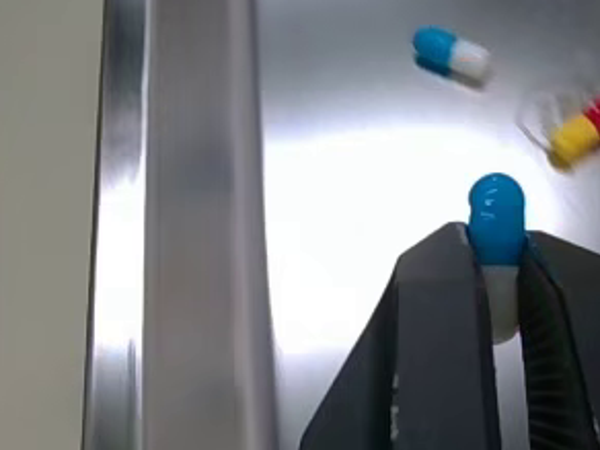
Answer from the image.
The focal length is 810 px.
* **the tray at (146, 109) distance from lens:** 0.17 metres
* **distance from camera to the surface at (584, 118):** 0.17 metres
* **the surface at (459, 9) camera range:** 0.20 metres
* **the surface at (200, 331) vs the surface at (218, 66) nearer:** the surface at (200, 331)
